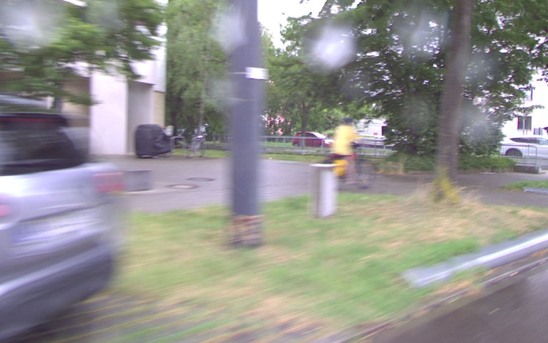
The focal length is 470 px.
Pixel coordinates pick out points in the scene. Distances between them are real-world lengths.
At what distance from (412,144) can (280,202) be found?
11.6 meters

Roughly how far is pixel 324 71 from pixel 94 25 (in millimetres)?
10099

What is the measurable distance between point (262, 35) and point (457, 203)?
4416 millimetres

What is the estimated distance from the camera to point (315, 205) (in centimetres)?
730

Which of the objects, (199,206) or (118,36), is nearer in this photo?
(199,206)

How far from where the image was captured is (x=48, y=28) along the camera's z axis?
29.9 ft

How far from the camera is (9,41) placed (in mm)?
9294

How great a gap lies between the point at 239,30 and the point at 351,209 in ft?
11.5

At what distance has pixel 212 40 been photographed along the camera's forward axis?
21336 mm

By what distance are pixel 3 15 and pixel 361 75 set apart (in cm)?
1169

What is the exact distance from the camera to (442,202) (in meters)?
7.80

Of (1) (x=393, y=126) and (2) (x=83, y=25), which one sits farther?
(1) (x=393, y=126)

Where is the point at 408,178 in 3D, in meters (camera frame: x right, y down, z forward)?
(4.12, 0.19, 14.63)

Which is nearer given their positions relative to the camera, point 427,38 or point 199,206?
point 199,206

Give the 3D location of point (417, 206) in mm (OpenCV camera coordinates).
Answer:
(2284, 535, 7622)

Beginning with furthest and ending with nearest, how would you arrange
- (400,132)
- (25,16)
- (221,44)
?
(221,44) → (400,132) → (25,16)

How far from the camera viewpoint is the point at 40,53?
9.09 meters

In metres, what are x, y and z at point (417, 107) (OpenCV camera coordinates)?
(5.24, -2.26, 17.23)

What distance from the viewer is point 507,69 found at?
18.5m

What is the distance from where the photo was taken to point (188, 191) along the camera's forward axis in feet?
32.7

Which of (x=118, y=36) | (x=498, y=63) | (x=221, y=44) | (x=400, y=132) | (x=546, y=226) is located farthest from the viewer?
(x=221, y=44)

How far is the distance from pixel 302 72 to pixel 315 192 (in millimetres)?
12342

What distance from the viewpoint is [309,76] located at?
17.6m
